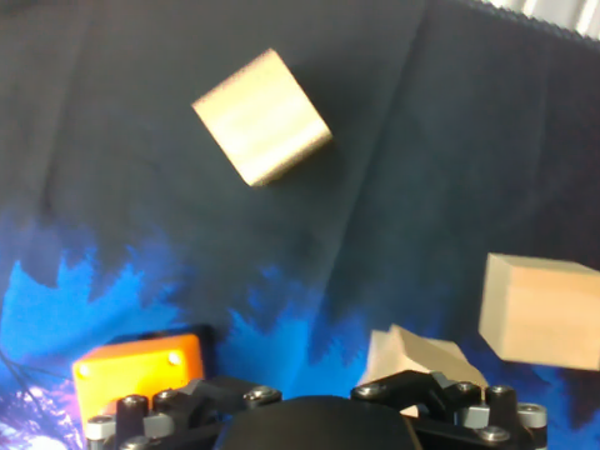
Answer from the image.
Relative to the camera, the point at <478, 216> sits at a depth of 39.6 centimeters.
The distance from the camera to the point at <208, 240> is 41.5 centimeters.
Between the point at <208, 240> and the point at <319, 299>, the distance is 9.2 centimeters.
Relative to the camera, the point at <319, 299> sits at a depth of 41.2 centimeters.
